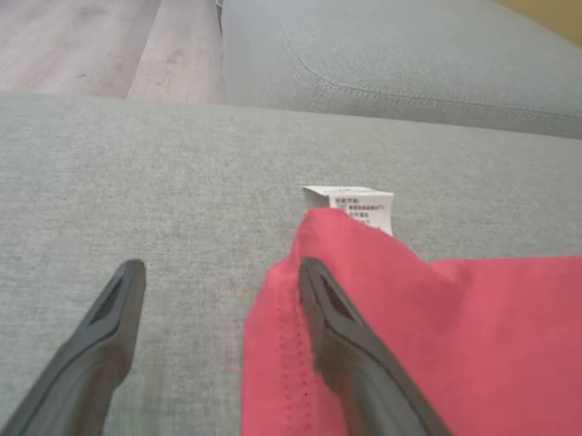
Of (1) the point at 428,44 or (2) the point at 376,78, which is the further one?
(1) the point at 428,44

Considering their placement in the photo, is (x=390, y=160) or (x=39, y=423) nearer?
(x=39, y=423)

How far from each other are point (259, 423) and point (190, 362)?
0.97 inches

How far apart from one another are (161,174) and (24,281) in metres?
0.075

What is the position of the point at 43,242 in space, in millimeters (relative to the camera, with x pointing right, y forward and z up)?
(-85, 121, -8)

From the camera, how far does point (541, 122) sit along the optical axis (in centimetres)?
48.4

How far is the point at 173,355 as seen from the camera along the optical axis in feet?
0.333

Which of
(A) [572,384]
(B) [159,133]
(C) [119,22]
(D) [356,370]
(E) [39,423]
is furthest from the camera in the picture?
(C) [119,22]

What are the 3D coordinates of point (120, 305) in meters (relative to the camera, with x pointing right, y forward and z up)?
(-0.038, 0.080, -0.019)

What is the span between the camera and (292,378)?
100 millimetres

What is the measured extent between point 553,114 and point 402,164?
0.368m

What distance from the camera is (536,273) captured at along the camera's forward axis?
15.3 centimetres

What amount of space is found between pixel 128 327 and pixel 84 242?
0.201 feet

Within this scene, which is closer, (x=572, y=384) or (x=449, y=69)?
(x=572, y=384)

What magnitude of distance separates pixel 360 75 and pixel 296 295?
374mm

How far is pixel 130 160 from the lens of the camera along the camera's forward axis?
0.171 meters

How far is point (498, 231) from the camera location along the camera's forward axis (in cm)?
17.9

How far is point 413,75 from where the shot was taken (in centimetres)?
45.4

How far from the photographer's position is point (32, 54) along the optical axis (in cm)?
109.6

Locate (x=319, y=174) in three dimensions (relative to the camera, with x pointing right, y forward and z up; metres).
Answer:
(0.013, 0.191, 0.021)

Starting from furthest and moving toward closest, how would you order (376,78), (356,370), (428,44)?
(428,44), (376,78), (356,370)

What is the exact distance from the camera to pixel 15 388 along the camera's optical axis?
84mm

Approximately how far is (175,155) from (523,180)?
18.2 centimetres
